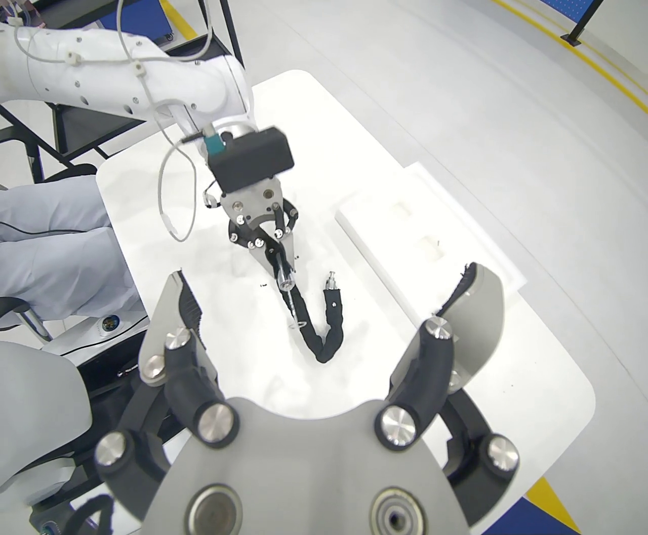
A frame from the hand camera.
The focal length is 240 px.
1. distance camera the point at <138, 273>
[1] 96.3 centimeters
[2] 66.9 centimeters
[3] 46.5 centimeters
[3]
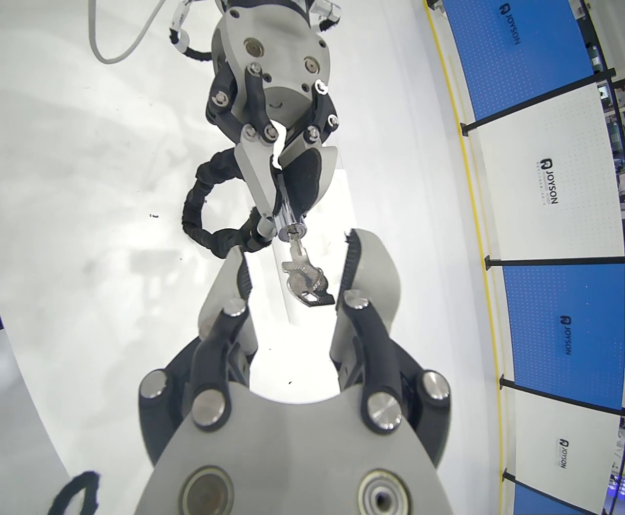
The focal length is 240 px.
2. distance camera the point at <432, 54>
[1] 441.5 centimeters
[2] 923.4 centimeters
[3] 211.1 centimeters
[3]
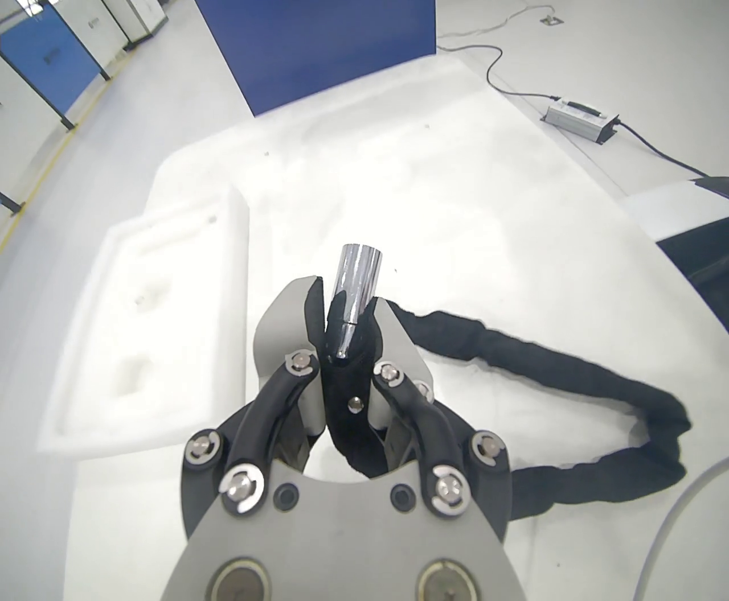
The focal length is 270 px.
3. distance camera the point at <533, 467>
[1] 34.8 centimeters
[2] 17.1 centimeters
[2]
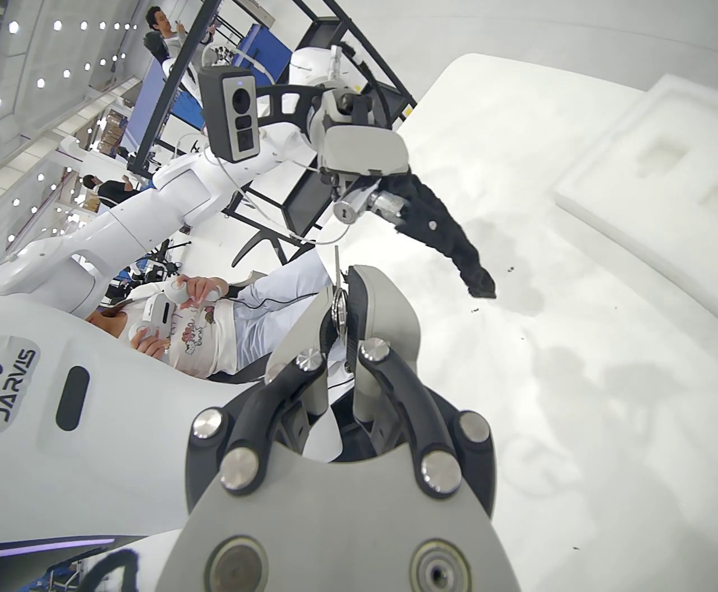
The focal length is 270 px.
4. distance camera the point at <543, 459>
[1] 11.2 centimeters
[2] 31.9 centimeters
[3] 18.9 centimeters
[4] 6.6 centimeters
[2]
